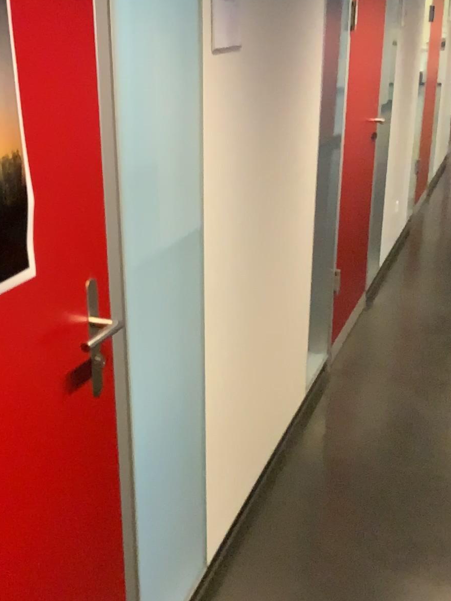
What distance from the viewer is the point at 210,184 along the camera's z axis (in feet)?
6.96

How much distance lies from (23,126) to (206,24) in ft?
3.08

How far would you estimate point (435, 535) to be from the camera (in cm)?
265

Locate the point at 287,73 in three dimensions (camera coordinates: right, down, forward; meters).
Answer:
(0.20, -0.73, 2.67)

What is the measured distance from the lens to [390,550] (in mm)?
2565

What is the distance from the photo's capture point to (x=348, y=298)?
4.50 meters

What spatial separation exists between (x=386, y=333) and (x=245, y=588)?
2318mm

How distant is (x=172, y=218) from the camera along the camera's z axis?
1.91 metres

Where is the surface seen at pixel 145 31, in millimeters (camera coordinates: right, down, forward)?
(-160, -535, 1650)

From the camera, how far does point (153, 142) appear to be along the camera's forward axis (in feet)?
5.76

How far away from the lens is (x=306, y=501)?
285 centimetres

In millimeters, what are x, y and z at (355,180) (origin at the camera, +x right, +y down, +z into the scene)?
(679, -626, 4358)

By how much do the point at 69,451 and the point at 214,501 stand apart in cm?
102

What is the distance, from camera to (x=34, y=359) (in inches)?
51.7

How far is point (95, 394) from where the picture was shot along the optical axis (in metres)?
1.57
